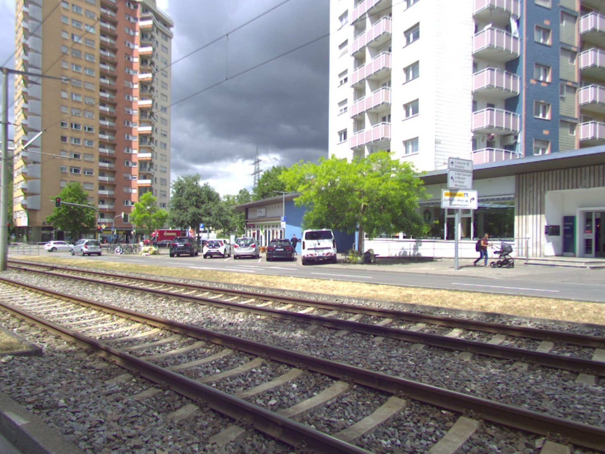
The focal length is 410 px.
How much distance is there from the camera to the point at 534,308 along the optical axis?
25.9 ft

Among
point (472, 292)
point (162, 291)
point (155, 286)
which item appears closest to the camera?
point (472, 292)

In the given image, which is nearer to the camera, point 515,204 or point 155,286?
point 155,286

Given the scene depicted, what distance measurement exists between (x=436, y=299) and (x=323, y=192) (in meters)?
15.5

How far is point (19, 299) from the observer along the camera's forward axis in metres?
10.0

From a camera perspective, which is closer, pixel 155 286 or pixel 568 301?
pixel 568 301

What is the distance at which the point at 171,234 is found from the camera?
249 feet

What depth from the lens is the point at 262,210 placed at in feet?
165

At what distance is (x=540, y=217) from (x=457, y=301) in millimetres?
14797

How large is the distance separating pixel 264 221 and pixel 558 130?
1175 inches

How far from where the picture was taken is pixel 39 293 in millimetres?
10997

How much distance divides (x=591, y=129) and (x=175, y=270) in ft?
110

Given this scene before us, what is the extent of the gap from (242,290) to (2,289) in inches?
315

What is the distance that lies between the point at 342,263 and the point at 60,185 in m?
71.3

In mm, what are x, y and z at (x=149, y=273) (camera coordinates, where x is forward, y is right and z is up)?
(15914, -6105, -1784)

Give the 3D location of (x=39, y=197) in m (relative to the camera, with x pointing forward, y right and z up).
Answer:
(71.02, -47.65, 5.22)

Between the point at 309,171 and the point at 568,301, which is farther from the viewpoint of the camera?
the point at 309,171

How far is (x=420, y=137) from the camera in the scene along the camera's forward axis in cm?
3073

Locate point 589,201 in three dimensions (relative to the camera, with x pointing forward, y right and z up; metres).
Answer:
(20.89, 13.66, 1.21)

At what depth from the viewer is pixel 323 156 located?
23.1 metres

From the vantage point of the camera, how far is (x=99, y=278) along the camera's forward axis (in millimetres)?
15688

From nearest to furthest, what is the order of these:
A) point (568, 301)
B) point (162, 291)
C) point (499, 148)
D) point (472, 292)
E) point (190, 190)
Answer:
point (568, 301) < point (472, 292) < point (162, 291) < point (499, 148) < point (190, 190)

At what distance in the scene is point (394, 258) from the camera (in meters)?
25.9
